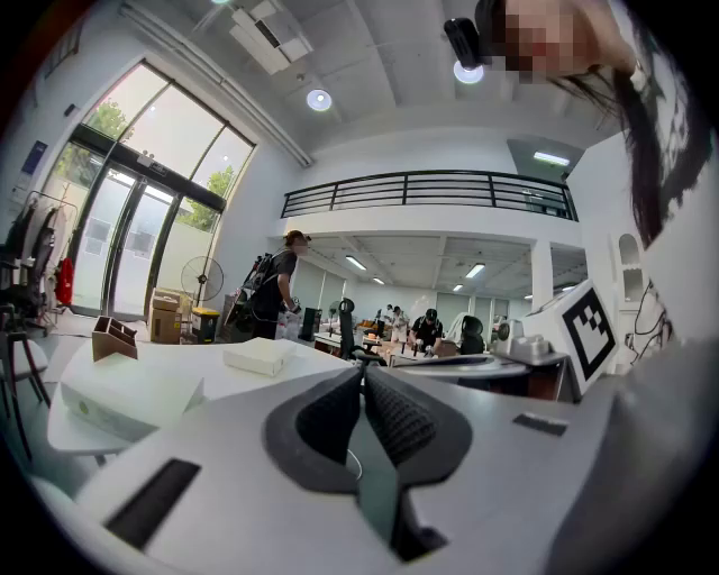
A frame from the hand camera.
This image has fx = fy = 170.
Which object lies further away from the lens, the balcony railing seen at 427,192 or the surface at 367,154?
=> the surface at 367,154
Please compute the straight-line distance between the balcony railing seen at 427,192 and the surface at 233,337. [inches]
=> 166.6 in
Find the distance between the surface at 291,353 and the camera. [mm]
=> 816 mm
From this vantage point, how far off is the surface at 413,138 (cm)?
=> 282.7 cm
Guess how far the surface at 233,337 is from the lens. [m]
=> 2.481 m
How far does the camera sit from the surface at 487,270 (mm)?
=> 3789 mm
